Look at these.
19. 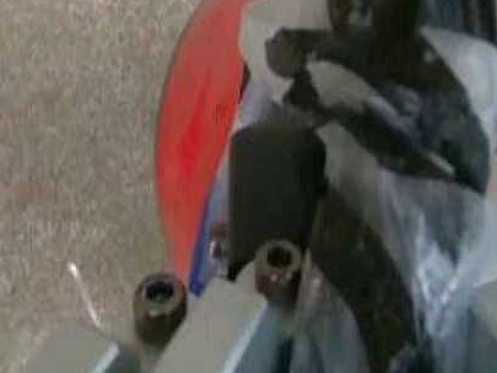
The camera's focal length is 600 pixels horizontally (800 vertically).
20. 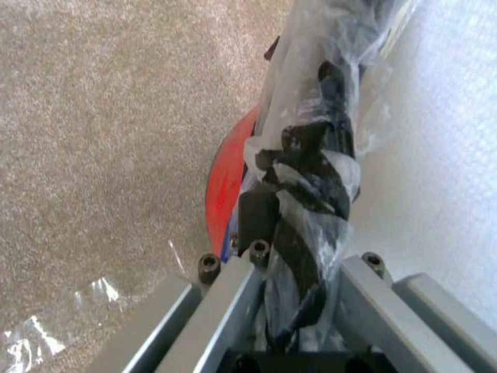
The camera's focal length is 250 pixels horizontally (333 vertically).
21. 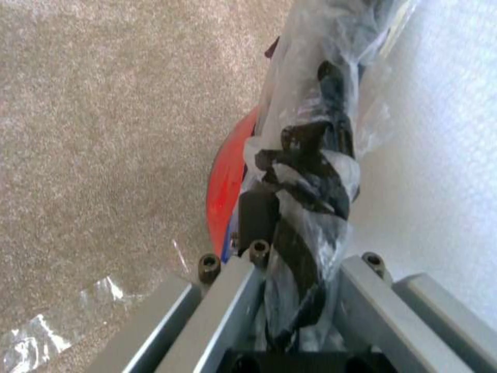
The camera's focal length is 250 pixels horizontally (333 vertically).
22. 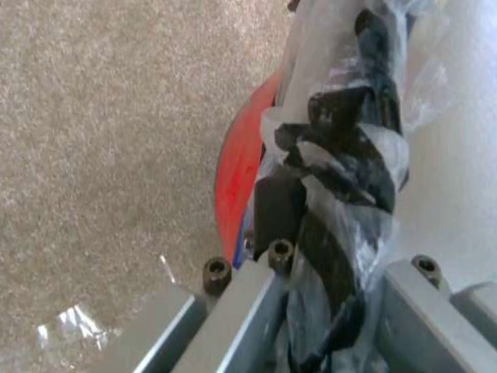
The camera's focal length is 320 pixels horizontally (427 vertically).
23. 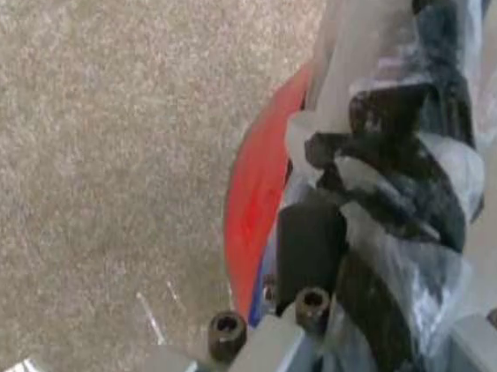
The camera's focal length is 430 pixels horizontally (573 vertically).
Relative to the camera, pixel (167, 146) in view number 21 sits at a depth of 39.6 cm.
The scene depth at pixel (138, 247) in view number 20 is 35.5 cm.
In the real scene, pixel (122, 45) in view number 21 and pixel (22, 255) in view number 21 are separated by 26.7 cm, point to point.
